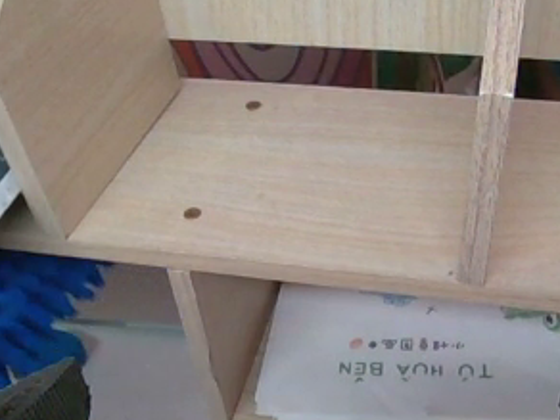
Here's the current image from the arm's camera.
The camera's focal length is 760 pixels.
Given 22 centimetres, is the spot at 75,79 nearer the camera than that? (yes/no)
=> No.
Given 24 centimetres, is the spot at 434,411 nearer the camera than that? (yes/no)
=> No.
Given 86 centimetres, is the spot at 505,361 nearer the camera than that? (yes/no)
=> Yes.
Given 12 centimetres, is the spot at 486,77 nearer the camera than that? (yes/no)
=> No.
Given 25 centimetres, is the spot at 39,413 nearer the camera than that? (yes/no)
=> Yes.
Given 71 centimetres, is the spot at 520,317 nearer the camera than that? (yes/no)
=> Yes.
